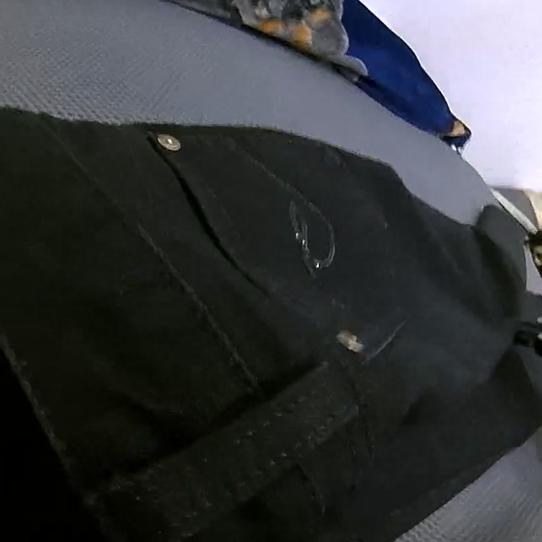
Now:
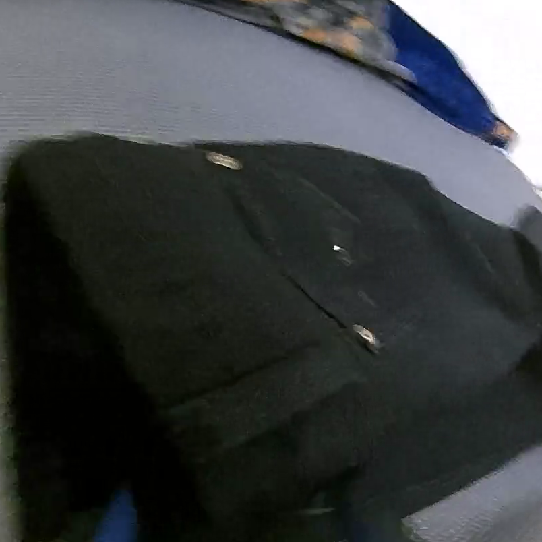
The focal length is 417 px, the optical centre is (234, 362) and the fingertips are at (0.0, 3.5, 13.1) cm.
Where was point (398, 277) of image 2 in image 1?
[371, 280]
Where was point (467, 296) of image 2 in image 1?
[441, 301]
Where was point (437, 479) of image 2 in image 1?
[417, 497]
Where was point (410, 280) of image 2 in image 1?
[384, 283]
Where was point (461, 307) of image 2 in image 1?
[436, 313]
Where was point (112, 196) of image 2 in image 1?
[36, 182]
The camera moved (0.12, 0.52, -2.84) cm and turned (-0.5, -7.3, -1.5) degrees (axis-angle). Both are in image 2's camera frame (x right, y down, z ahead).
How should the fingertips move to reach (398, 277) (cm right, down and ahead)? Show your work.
Same point in image 1: (371, 280)
Lens distortion: too large to triangulate
Estimated depth ≈ 26.3 cm
Right of the camera ≈ 11.1 cm
Down from the camera ≈ -5.8 cm
From the fingertips = (right, down, depth) - fingertips = (11.1, -5.8, 26.3) - (0.0, 3.5, 13.1) = (11.1, -9.3, 13.2) cm
Between the fingers? no
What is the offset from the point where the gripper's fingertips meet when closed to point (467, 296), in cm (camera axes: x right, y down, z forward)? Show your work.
Same point in image 1: (441, 301)
Lens distortion: too large to triangulate
Estimated depth ≈ 30.0 cm
Right of the camera ≈ 19.1 cm
Down from the camera ≈ -5.4 cm
From the fingertips = (right, down, depth) - fingertips = (19.1, -5.4, 30.0) - (0.0, 3.5, 13.1) = (19.1, -8.9, 16.9) cm
Between the fingers? no
